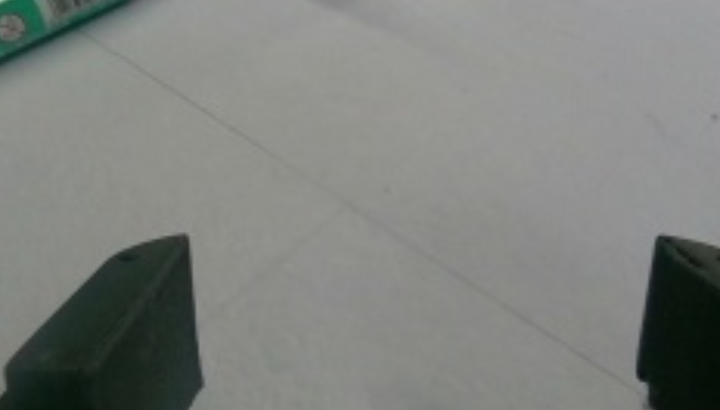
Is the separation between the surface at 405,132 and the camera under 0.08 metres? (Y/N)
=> N
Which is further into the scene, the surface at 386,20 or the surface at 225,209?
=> The surface at 386,20 is the farther one.
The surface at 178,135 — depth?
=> That's 0.204 metres.
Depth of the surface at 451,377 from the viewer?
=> 0.147 metres or so.
